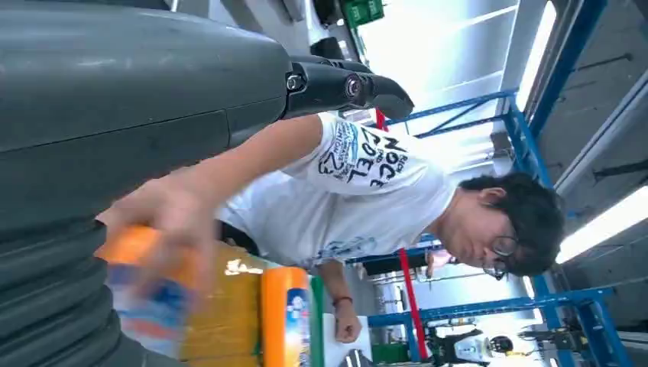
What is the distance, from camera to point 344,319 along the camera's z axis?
0.858 metres

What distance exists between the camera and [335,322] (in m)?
0.859

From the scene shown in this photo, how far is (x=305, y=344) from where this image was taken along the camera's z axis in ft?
1.630
